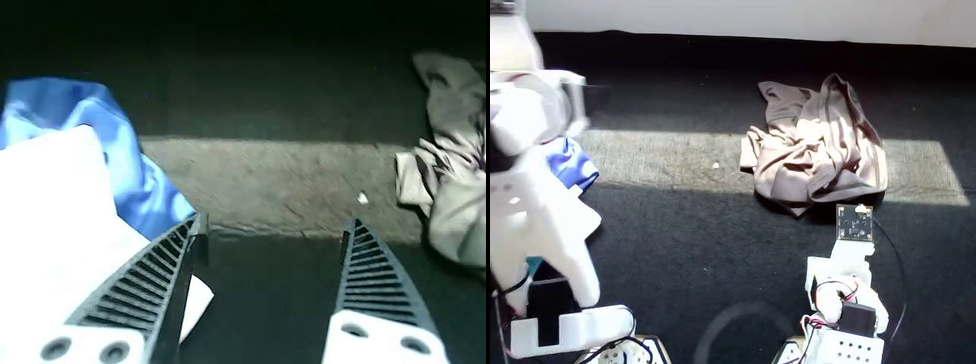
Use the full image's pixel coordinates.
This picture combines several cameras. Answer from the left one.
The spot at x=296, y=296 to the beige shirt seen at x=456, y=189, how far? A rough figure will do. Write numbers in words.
Twenty centimetres.
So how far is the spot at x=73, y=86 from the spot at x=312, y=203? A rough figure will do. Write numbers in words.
Thirty centimetres.
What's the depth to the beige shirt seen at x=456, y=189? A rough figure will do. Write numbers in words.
Thirty-seven centimetres.
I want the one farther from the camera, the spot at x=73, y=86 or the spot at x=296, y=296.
The spot at x=73, y=86.
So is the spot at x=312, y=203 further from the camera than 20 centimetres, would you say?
Yes.
